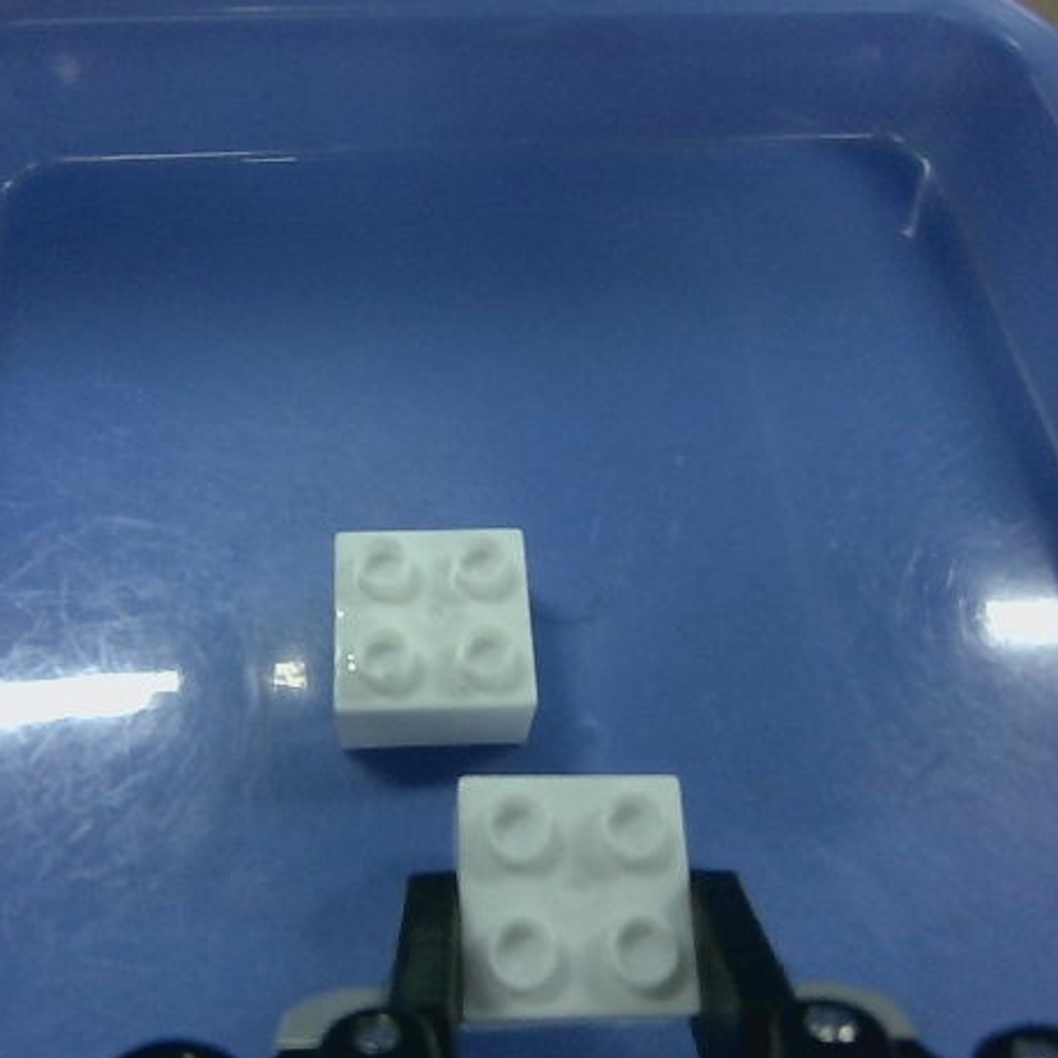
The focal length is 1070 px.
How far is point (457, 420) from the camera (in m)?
0.217
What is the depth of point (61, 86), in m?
0.231
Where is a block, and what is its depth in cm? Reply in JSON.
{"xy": [572, 863], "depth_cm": 14.7}
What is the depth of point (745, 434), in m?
0.220
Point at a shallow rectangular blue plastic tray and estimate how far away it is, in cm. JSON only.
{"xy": [814, 316], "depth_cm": 23.7}
